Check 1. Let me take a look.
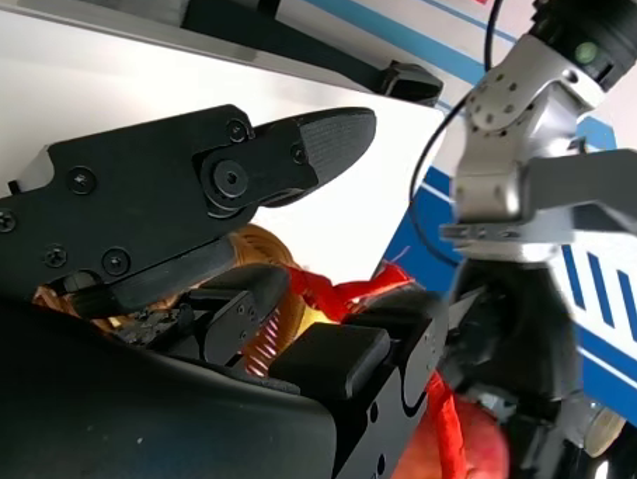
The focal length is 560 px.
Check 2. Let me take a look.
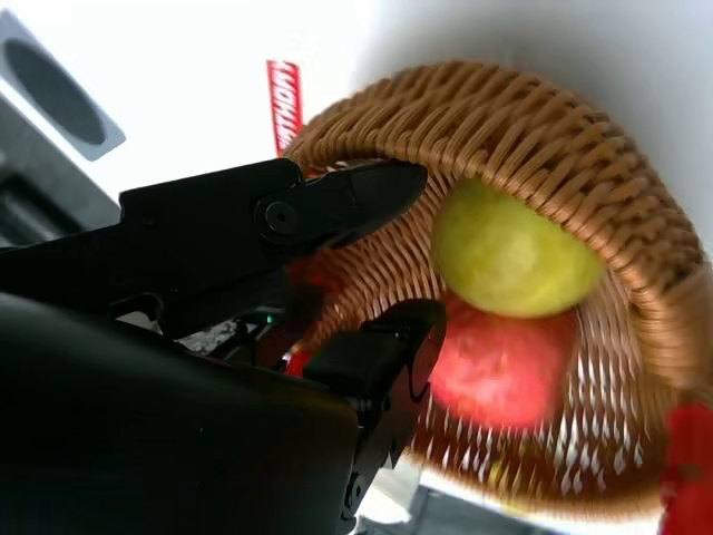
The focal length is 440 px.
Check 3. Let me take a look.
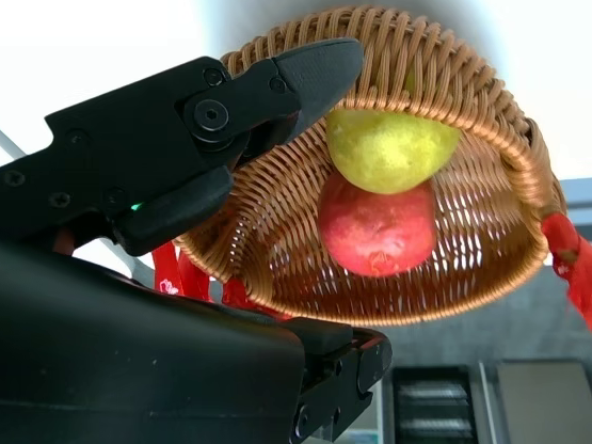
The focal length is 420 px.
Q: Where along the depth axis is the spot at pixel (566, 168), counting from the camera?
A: 26.8 cm
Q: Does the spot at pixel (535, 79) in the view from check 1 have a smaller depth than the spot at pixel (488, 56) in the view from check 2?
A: No
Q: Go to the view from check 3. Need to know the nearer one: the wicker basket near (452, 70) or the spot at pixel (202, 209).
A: The spot at pixel (202, 209)
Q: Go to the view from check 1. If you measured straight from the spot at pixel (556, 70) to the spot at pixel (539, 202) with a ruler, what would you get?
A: 8.1 cm
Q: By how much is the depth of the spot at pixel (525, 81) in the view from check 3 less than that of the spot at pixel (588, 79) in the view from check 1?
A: 9.7 cm
